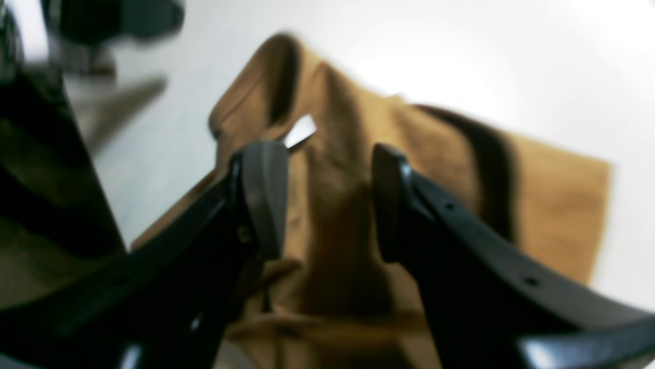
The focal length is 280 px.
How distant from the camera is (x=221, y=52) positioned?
0.215 m

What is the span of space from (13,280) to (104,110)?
1.077 m

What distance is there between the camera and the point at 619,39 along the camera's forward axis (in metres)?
0.246

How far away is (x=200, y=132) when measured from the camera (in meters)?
0.189

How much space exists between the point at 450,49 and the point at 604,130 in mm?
129

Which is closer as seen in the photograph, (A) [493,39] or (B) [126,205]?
(B) [126,205]

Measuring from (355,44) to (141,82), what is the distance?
163 mm

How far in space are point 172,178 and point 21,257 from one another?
1.105m

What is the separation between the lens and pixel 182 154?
182mm

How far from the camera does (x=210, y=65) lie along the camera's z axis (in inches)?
8.24

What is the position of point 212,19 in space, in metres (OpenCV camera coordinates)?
(-0.094, -0.134, 0.227)

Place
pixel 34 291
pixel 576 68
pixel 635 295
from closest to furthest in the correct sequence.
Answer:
pixel 635 295 → pixel 576 68 → pixel 34 291

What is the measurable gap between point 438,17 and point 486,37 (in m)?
0.044

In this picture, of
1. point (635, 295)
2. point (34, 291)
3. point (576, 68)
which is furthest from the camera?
point (34, 291)

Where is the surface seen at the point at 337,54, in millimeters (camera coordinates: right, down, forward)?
(7, -103, 220)

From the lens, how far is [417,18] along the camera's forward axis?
241 mm

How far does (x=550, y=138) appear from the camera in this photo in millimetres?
201

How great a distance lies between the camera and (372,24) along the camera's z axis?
235mm

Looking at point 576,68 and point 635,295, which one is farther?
point 576,68

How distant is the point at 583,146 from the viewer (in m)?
0.199

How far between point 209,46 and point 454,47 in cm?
19.7

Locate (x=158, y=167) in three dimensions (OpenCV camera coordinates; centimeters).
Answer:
(-10.7, -1.1, 17.8)

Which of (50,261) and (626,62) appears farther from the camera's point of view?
(50,261)
